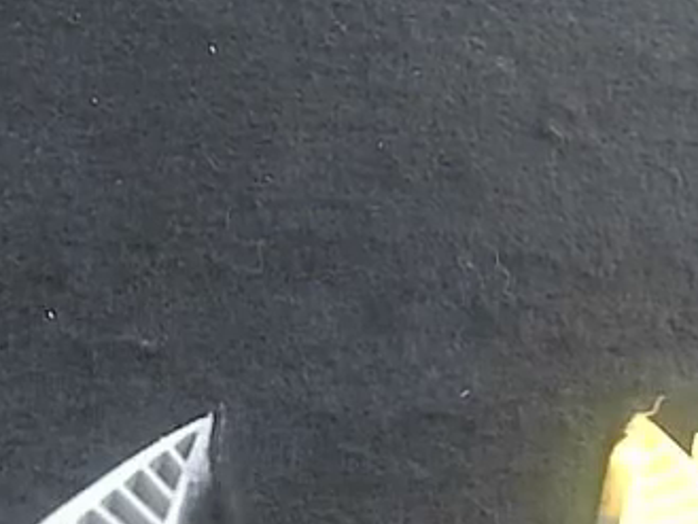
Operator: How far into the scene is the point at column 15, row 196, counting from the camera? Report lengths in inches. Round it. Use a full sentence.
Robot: Along the camera's viewing axis, the point at column 15, row 196 is 8in out.
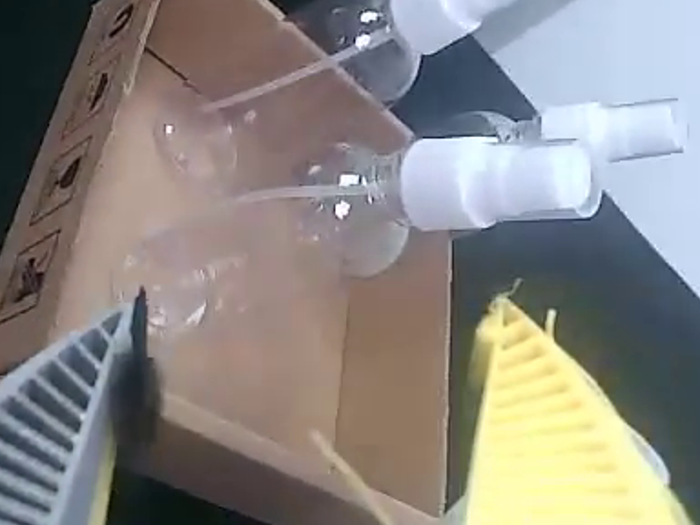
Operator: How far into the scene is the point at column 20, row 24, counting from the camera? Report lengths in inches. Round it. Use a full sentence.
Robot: Along the camera's viewing axis, the point at column 20, row 24 is 10in out.
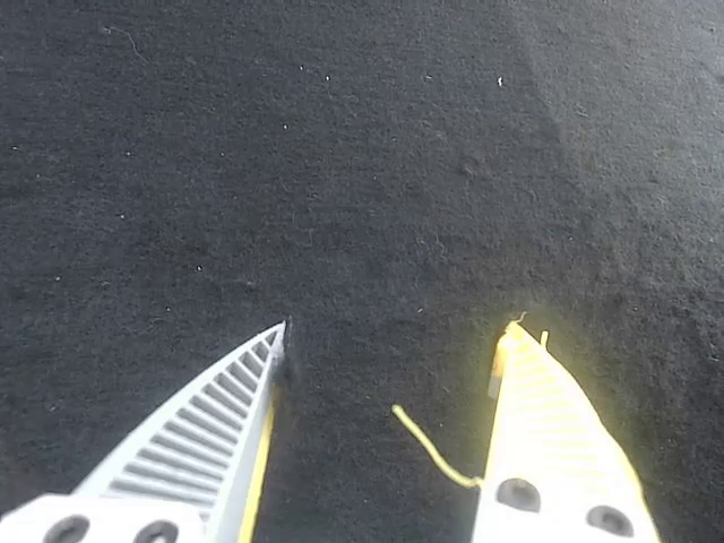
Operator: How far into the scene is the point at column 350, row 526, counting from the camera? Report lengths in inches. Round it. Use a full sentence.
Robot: Along the camera's viewing axis, the point at column 350, row 526 is 6in out.
